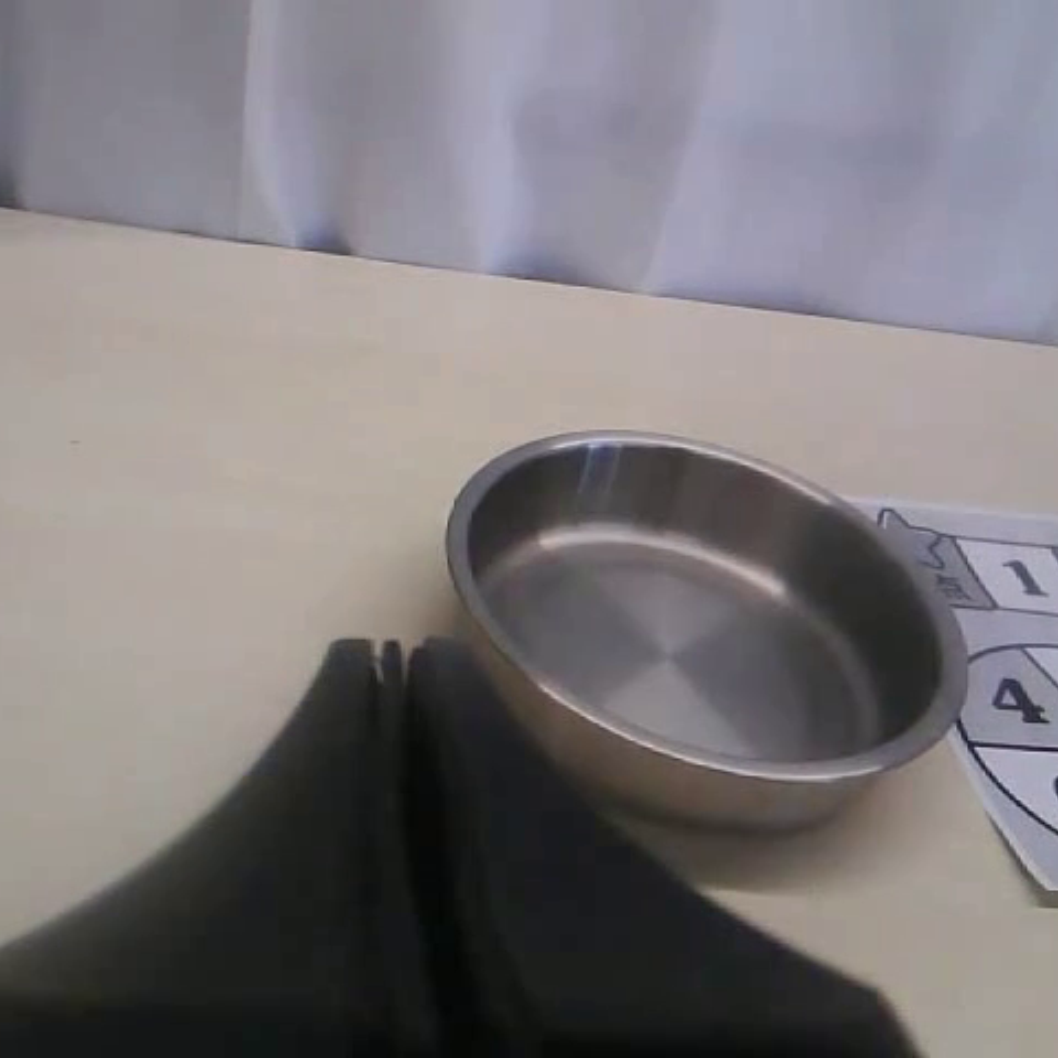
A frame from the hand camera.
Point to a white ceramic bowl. I can't see the white ceramic bowl here.
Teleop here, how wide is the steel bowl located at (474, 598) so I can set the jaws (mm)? 167 millimetres
